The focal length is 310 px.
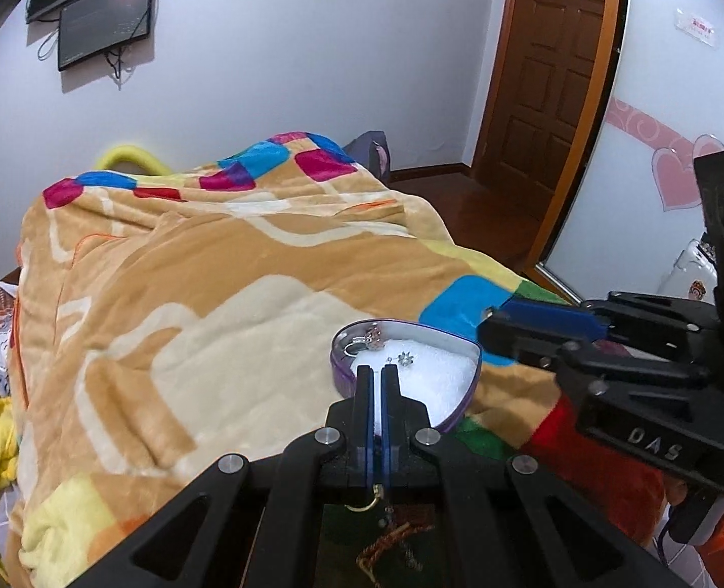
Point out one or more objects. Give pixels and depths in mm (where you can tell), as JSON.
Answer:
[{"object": "bed blanket", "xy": [215, 294], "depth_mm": 253}, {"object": "gold hook", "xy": [372, 504]}]

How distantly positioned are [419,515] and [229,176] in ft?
2.262

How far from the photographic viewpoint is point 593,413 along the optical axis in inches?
2.93

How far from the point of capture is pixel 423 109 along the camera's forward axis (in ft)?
5.208

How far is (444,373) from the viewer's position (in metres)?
0.193

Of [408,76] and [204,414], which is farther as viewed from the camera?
[408,76]

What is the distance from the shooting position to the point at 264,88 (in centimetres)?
107.8

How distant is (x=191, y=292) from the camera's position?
0.815 ft

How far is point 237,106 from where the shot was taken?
107.0 cm

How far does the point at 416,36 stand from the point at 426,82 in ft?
1.006

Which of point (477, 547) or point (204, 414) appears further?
point (204, 414)

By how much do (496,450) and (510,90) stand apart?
205.1 cm

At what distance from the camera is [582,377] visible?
87 mm

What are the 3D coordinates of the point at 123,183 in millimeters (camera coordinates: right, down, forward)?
(-493, -226, 467)

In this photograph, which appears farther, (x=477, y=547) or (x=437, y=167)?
(x=437, y=167)

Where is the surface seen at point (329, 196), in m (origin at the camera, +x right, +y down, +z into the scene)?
(-0.064, -0.185, 0.572)

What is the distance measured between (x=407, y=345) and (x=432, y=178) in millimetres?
1979

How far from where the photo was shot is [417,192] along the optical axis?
1.785 metres
